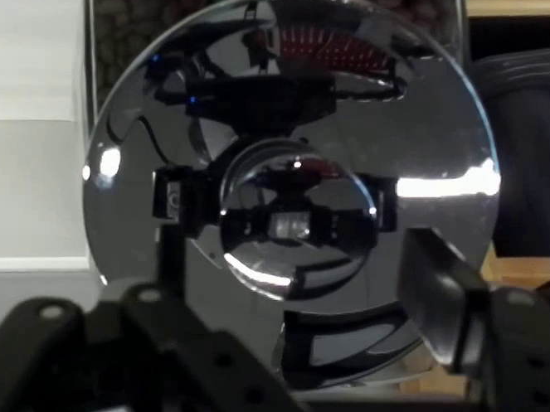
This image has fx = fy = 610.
Measured in 3D, the distance from point (408, 71) to the shiny central knob at (299, 235) is 0.06 m.
distance from point (266, 206) to point (73, 41) is roughly 0.22 m
Measured from the camera, point (266, 206) is 0.18 m away.
